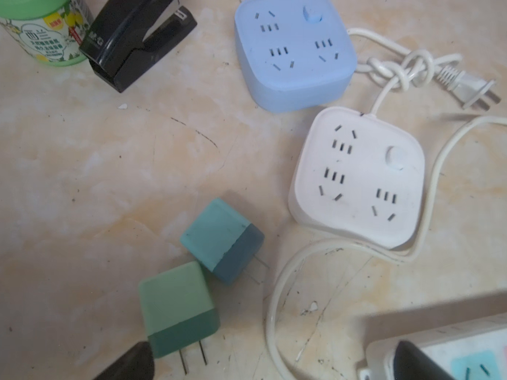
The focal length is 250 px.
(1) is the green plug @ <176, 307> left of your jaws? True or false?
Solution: true
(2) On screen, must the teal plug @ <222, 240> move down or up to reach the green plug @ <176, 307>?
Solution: down
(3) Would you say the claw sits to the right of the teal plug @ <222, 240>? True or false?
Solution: true
